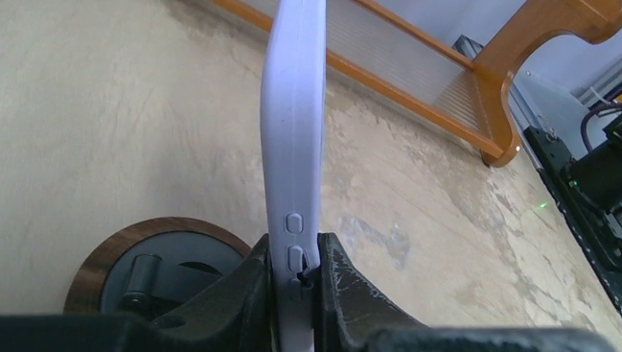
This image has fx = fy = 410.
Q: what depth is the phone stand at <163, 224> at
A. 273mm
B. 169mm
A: B. 169mm
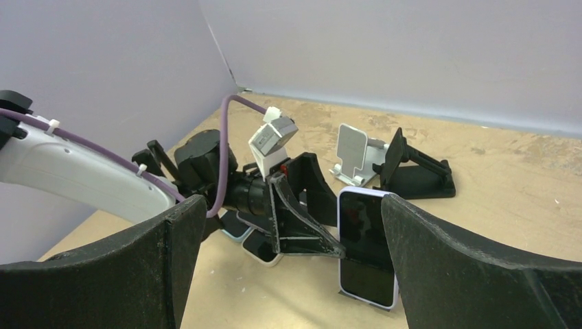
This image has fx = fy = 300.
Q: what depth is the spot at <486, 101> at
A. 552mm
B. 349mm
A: A. 552mm
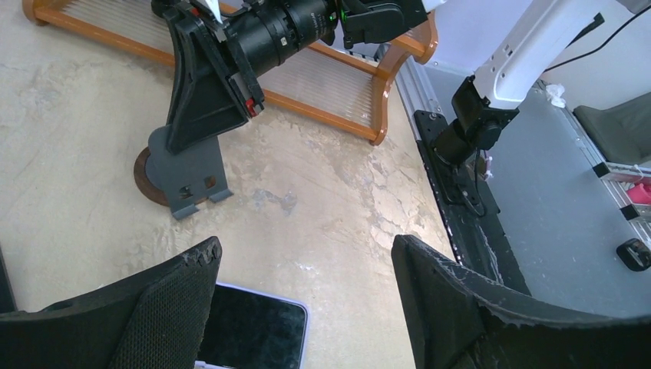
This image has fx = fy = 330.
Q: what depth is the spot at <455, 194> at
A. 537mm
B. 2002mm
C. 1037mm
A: A. 537mm
